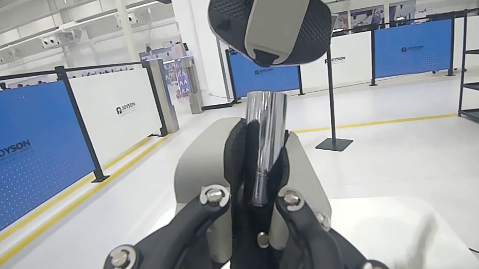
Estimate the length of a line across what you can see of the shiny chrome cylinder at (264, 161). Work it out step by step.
Real size ≈ 4.9 cm
Opposite edges: (263, 205), (267, 91)
Size in pixels = √((267 - 263)² + (205 - 91)²) = 114 px
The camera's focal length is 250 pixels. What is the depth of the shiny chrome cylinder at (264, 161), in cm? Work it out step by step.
Depth = focal length · real size / size in pixels = 250 · 4.9 / 114 = 10.7 cm
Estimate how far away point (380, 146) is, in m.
2.229
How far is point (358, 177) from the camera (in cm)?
181.6
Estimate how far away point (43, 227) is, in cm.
184.5
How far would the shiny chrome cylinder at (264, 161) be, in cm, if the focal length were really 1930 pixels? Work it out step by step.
Depth = focal length · real size / size in pixels = 1930 · 4.9 / 114 = 83.0 cm
